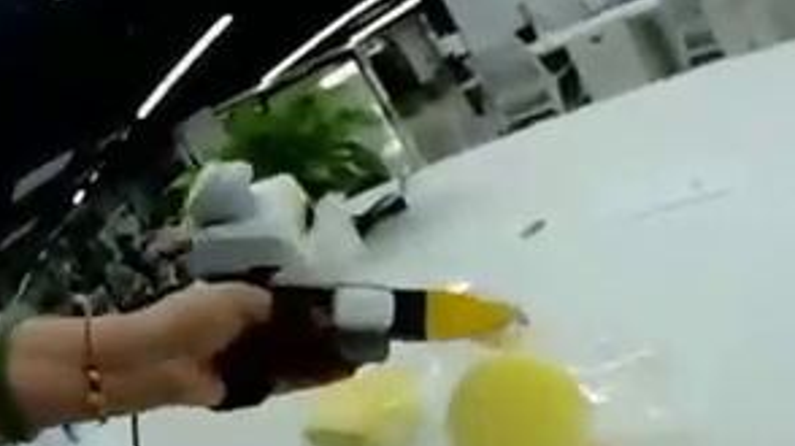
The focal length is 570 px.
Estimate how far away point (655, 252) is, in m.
0.490
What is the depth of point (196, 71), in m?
5.123
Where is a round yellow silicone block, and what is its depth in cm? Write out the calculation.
Location: (517, 409)
Edge pixels: (450, 420), (590, 420)
Size in the image = 590 − 450 = 140 px
True size ≈ 7.9 cm
Depth = focal length × true size ÷ size in the image = 570 × 7.9 ÷ 140 = 32.2 cm
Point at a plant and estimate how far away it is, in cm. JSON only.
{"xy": [301, 133], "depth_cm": 89.6}
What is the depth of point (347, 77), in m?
5.384
